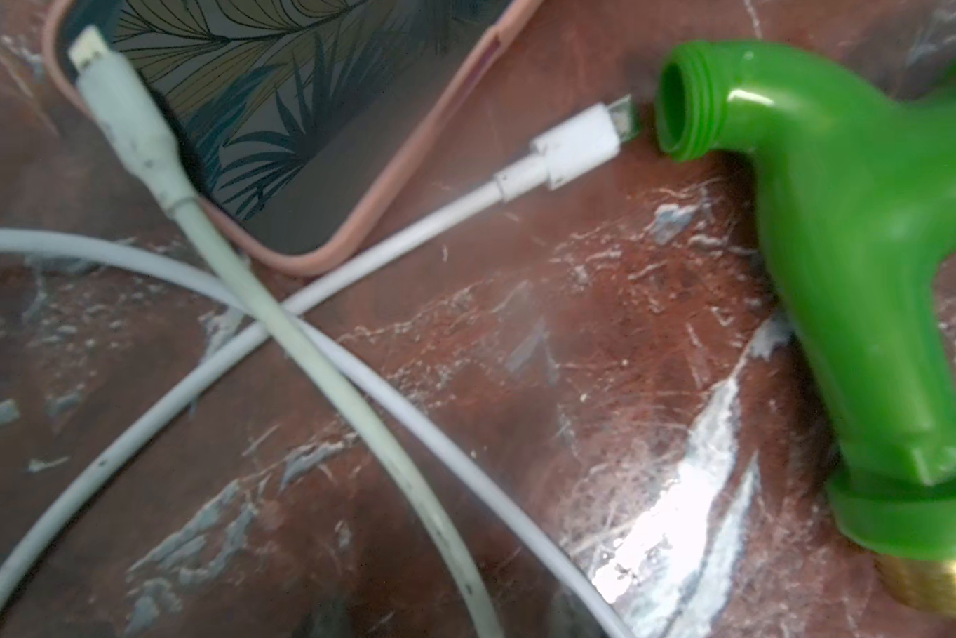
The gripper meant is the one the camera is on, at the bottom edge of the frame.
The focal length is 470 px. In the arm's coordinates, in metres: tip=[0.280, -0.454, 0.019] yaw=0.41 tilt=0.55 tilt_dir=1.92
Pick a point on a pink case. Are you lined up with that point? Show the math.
Pink case: at (313, 263)
Where the gripper would land: (444, 604)
Offset right in the picture ≈ -0.026 m
Offset up in the picture ≈ 0.066 m
Picture right, in the arm's axes = (cos(yaw), sin(yaw)) = (cos(0.41), sin(0.41)) = (0.917, 0.399)
Picture up, in the arm's axes = (-sin(yaw), cos(yaw)) = (-0.399, 0.917)
Move = offset right * picture right + offset up * picture up = -0.026 * (0.917, 0.399) + 0.066 * (-0.399, 0.917) = (-0.050, 0.050) m
Target = tip + move = (0.280, -0.454) + (-0.050, 0.050) = (0.230, -0.404) m
Length of the move = sqrt((-0.050)^2 + 0.050^2) = 0.071 m
Lined up (within 0.02 m)? 0.071 >= 0.02, so no
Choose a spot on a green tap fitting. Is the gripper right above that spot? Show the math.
Green tap fitting: at (888, 184)
Where the gripper would land: (444, 604)
Offset right in the picture ≈ 0.077 m
Offset up in the picture ≈ 0.074 m
Picture right, in the arm's axes = (cos(yaw), sin(yaw)) = (cos(0.41), sin(0.41)) = (0.917, 0.399)
Picture up, in the arm's axes = (-sin(yaw), cos(yaw)) = (-0.399, 0.917)
Move = offset right * picture right + offset up * picture up = 0.077 * (0.917, 0.399) + 0.074 * (-0.399, 0.917) = (0.041, 0.099) m
Target = tip + move = (0.280, -0.454) + (0.041, 0.099) = (0.321, -0.355) m
Length of the move = sqrt(0.041^2 + 0.099^2) = 0.107 m
Lined up (within 0.02 m)? 0.107 >= 0.02, so no
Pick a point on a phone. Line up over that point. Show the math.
Phone: at (308, 43)
Where the gripper would land: (444, 604)
Offset right in the picture ≈ -0.027 m
Offset up in the picture ≈ 0.108 m
Picture right, in the arm's axes = (cos(yaw), sin(yaw)) = (cos(0.41), sin(0.41)) = (0.917, 0.399)
Picture up, in the arm's axes = (-sin(yaw), cos(yaw)) = (-0.399, 0.917)
Move = offset right * picture right + offset up * picture up = -0.027 * (0.917, 0.399) + 0.108 * (-0.399, 0.917) = (-0.068, 0.088) m
Target = tip + move = (0.280, -0.454) + (-0.068, 0.088) = (0.212, -0.366) m
Length of the move = sqrt((-0.068)^2 + 0.088^2) = 0.111 m
Lined up to begin with (within 0.02 m)? 0.111 >= 0.02, so no
